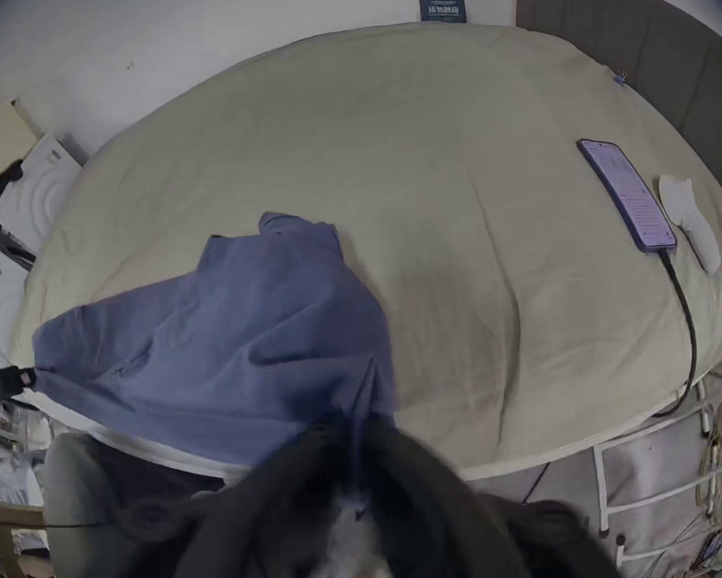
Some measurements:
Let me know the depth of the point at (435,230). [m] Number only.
0.20
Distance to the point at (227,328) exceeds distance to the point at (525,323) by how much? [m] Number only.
0.03
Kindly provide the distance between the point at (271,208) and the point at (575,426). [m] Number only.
0.32
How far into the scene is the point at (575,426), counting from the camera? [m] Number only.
0.13
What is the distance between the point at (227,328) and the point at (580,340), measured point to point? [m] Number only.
0.27
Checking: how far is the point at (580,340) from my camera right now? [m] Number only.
0.15
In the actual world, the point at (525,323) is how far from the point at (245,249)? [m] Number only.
0.23
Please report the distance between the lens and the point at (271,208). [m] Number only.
0.24
